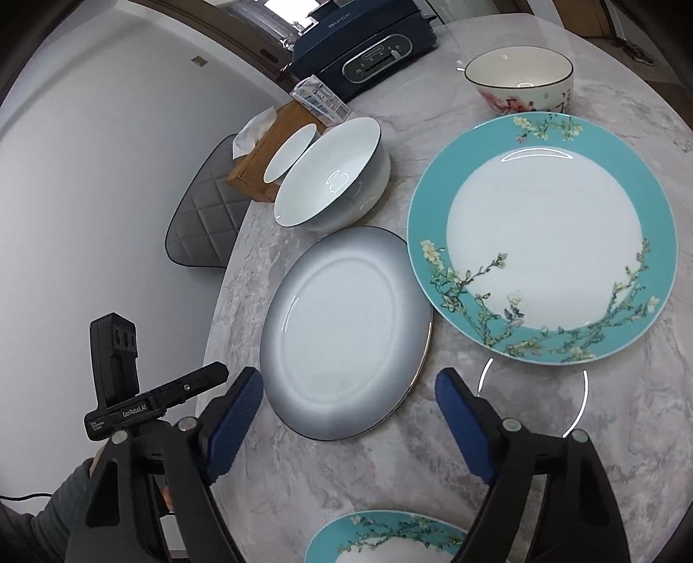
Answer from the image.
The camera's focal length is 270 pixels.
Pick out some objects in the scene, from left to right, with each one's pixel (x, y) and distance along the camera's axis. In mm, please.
1. gray quilted chair: [203, 231]; 749 mm
2. wooden tissue box: [246, 176]; 411 mm
3. white bowl: [291, 150]; 385 mm
4. small white box: [311, 92]; 365 mm
5. white bowl: [341, 177]; 335 mm
6. gray oval plate: [346, 334]; 240 mm

